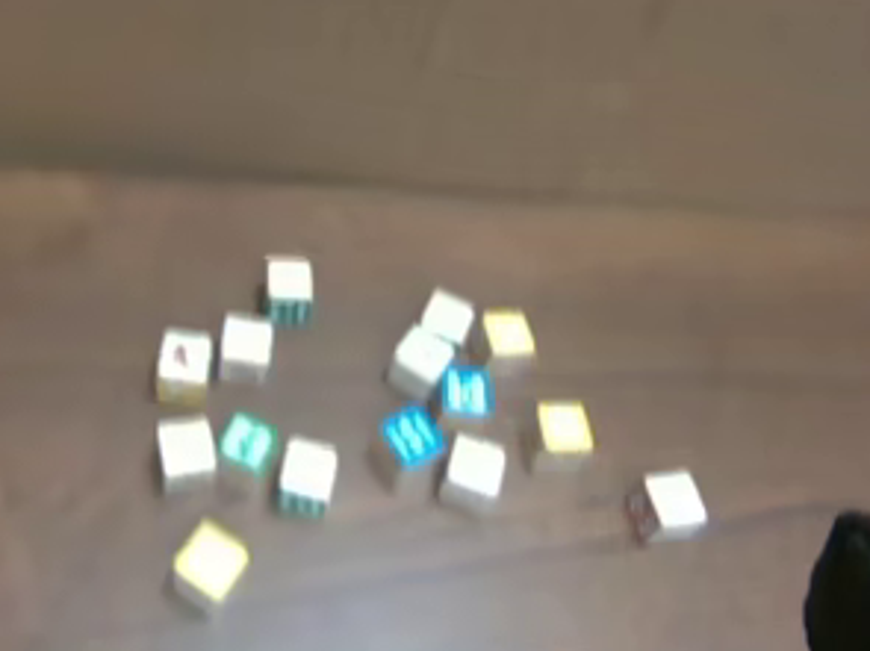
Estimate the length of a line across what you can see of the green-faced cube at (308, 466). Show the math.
True size ≈ 4.2 cm
Edge pixels: (299, 513), (314, 441)
Apparent size = √((314 − 299)² + (513 − 441)²) = 74 px
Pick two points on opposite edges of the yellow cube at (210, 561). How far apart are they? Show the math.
True size ≈ 4.0 cm
Edge pixels: (187, 597), (229, 534)
Apparent size = √((229 − 187)² + (597 − 534)²) = 76 px
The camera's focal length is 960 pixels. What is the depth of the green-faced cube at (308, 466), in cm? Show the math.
Depth = focal length × true size / apparent size = 960 × 4.2 / 74 = 54.5 cm
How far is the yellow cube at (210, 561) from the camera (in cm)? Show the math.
Depth = focal length × true size / apparent size = 960 × 4.0 / 76 = 50.5 cm
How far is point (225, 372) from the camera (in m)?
0.614
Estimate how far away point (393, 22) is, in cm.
63.9
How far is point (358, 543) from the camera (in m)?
0.566
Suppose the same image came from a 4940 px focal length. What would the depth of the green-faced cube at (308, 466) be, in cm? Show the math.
Depth = focal length × true size / apparent size = 4940 × 4.2 / 74 = 280.4 cm
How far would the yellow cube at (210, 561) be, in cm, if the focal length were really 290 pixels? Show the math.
Depth = focal length × true size / apparent size = 290 × 4.0 / 76 = 15.3 cm
